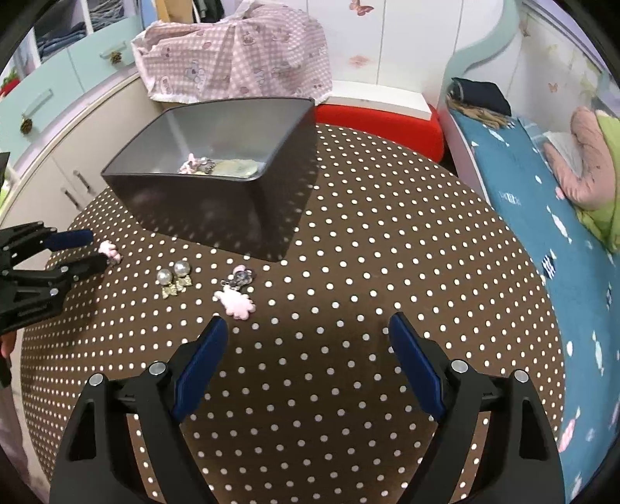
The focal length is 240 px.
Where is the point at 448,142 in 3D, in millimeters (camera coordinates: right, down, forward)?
(720, -579, 951)

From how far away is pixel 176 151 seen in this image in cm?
20.1

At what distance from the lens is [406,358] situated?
87 millimetres

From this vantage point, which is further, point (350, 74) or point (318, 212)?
point (350, 74)

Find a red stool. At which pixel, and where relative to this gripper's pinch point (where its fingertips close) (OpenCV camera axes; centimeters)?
[380, 128], offset (36.5, -67.0, 88.5)

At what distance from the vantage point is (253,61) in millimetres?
549

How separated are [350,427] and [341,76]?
153.4 centimetres

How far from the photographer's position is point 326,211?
0.17 m

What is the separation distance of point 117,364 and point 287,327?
13.2cm

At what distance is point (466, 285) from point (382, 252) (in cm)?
6.5

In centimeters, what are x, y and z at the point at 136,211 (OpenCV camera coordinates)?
(-13.6, -3.8, 15.5)

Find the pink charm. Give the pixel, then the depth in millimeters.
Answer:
[235, 302], 135 millimeters

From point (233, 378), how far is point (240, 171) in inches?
6.29

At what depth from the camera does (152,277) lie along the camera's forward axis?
0.16 meters

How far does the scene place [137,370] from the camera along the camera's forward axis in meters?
0.12

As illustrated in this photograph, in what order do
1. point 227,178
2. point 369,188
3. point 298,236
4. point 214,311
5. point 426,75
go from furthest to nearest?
1. point 426,75
2. point 369,188
3. point 298,236
4. point 214,311
5. point 227,178

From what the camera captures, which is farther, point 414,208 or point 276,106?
point 414,208

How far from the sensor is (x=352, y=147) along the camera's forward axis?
21.6 centimetres

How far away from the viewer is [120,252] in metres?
0.17
